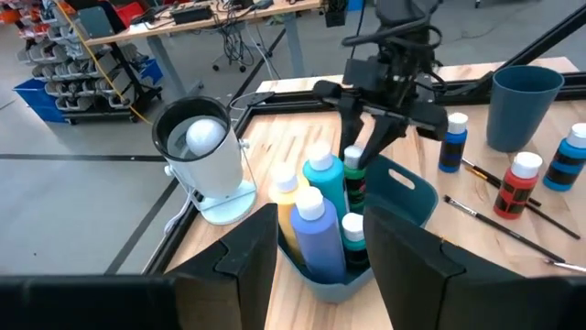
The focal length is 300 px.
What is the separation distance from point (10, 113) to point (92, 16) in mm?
2564

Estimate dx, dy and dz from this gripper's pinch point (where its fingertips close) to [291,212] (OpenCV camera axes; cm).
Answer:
(-1.4, 2.9, 21.1)

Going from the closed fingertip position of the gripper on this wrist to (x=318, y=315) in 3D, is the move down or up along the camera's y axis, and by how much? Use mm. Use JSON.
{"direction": "down", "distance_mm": 166}

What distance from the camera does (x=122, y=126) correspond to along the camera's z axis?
2.802 metres

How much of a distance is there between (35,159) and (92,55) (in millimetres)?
1209

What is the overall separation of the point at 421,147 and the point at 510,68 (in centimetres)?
18.2

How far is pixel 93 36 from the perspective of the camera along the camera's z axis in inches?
87.77

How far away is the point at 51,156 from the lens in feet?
8.715

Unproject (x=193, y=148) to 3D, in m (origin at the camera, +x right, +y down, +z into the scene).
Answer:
(-0.144, -0.026, 0.420)

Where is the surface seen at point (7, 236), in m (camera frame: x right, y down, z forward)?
(-1.924, 0.457, 1.964)

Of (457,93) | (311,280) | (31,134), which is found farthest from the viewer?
(31,134)

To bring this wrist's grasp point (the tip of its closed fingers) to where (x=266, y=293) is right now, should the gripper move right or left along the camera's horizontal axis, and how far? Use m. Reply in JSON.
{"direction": "left", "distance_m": 0.019}

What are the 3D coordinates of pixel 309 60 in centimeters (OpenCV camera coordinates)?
(13.8, -109.7, 302.0)

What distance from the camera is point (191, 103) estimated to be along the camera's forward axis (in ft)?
1.434

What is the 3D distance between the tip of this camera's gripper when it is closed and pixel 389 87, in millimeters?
278

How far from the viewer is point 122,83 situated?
8.719 feet

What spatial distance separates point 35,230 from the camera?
76.75 inches

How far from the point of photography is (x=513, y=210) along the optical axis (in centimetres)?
39.9

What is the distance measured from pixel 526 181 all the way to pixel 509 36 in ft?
9.989

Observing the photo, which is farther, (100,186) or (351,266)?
(100,186)

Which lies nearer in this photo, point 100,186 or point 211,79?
point 100,186

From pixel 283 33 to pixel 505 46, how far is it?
2.386 meters

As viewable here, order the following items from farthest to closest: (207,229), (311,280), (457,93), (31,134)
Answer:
(31,134) > (457,93) > (207,229) > (311,280)

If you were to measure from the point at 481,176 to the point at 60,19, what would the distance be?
2.896 metres

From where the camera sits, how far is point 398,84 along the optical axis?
0.341 m

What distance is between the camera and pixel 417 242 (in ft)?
0.239

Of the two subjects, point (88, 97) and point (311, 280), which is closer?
point (311, 280)
